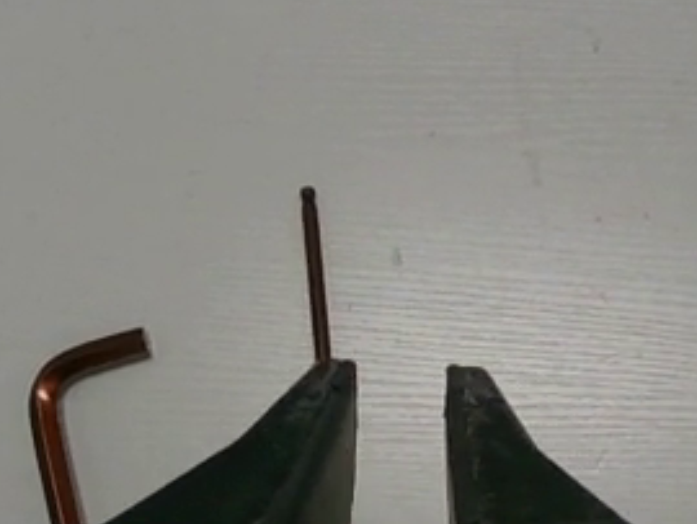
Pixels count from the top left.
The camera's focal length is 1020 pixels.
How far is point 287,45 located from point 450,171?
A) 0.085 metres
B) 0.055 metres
A
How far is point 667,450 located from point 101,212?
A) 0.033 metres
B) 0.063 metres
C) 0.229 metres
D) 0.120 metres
C
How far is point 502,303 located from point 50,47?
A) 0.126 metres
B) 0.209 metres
B
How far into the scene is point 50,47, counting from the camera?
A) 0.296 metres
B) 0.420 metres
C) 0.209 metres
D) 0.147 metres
B
